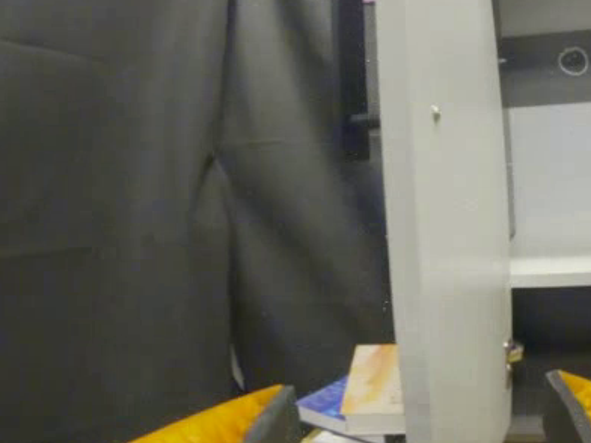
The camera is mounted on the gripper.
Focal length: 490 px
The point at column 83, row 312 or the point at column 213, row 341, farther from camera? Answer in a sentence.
That's the point at column 213, row 341.

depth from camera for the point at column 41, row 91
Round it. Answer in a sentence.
I'd say 76 cm.

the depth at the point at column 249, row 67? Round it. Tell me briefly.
115 cm or so.

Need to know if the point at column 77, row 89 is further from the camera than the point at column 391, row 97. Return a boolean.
True

